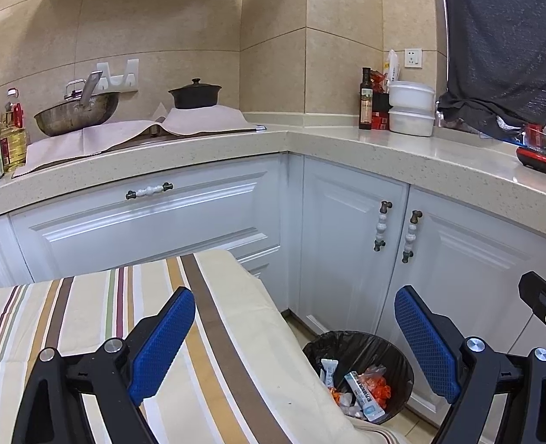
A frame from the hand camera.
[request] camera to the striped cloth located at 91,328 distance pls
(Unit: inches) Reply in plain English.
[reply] The z-distance from the camera to the striped cloth located at 91,328 is 13.1 in.
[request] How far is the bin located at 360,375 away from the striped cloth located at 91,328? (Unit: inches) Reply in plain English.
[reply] A straight line from the bin located at 360,375 to the striped cloth located at 91,328 would be 22.1 in long.
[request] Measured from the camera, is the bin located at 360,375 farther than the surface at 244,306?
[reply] yes
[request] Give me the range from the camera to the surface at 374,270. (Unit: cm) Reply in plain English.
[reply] The surface at 374,270 appears at a camera distance of 62.0 cm.
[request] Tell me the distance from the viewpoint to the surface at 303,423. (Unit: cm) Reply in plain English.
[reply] The camera sees the surface at 303,423 at a depth of 22.2 cm.
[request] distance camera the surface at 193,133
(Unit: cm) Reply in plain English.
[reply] The surface at 193,133 is at a depth of 63.3 cm.
